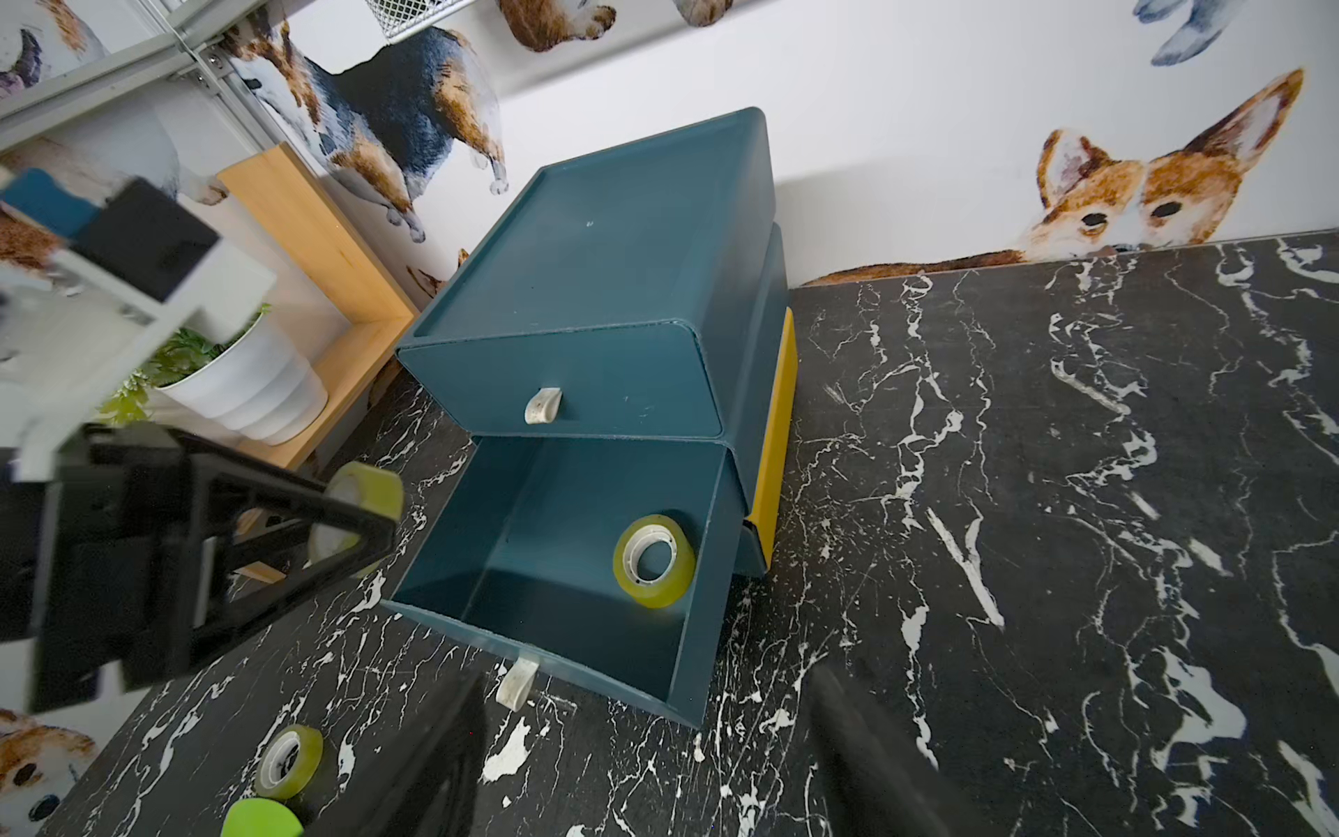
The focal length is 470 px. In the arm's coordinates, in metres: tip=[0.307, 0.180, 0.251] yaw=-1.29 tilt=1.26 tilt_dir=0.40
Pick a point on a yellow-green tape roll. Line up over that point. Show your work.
Yellow-green tape roll: at (662, 591)
Spot straight below the gripper: (799, 835)
Offset right in the image: about -0.046 m
Offset up in the image: about 0.094 m
Image right, in the arm's axes = (cos(yaw), sin(yaw)) = (cos(-1.29), sin(-1.29)) = (0.277, -0.961)
Image up, in the arm's axes = (-sin(yaw), cos(yaw)) = (0.961, 0.277)
Move = offset right * image right + offset up * image up = -0.046 * (0.277, -0.961) + 0.094 * (0.961, 0.277) = (0.078, 0.070) m
New position = tip + move = (0.307, 0.180) + (0.078, 0.070) = (0.385, 0.250) m
Length of the move = sqrt(0.078^2 + 0.070^2) = 0.105 m
Already lined up (within 0.02 m)? 0.105 >= 0.02, so no
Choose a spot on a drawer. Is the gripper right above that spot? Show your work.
Drawer: at (509, 579)
Spot straight below the gripper: (799, 835)
Offset right in the image: about -0.164 m
Offset up in the image: about 0.127 m
Image right, in the arm's axes = (cos(yaw), sin(yaw)) = (cos(-1.29), sin(-1.29)) = (0.277, -0.961)
Image up, in the arm's axes = (-sin(yaw), cos(yaw)) = (0.961, 0.277)
Move = offset right * image right + offset up * image up = -0.164 * (0.277, -0.961) + 0.127 * (0.961, 0.277) = (0.077, 0.193) m
New position = tip + move = (0.307, 0.180) + (0.077, 0.193) = (0.384, 0.373) m
Length of the move = sqrt(0.077^2 + 0.193^2) = 0.208 m
Lined up (within 0.02 m)? 0.208 >= 0.02, so no
